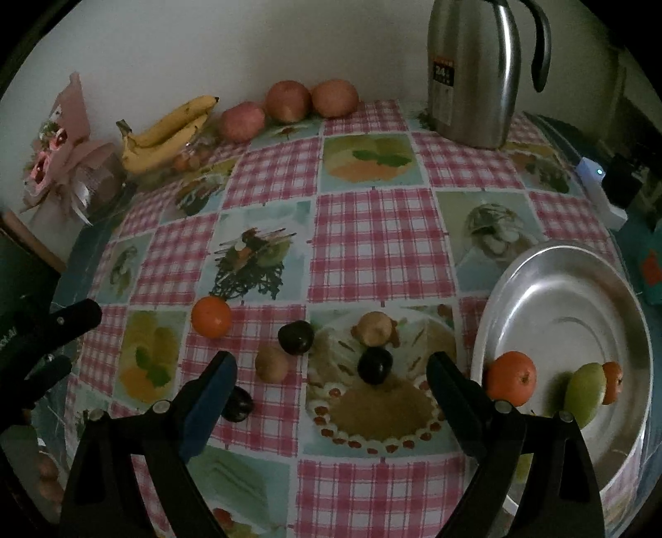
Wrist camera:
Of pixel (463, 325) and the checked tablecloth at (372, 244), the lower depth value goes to pixel (463, 325).
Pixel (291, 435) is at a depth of 7 inches.
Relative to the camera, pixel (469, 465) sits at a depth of 5 inches.
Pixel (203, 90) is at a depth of 13 inches.
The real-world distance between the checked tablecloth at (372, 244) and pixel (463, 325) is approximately 4 inches.
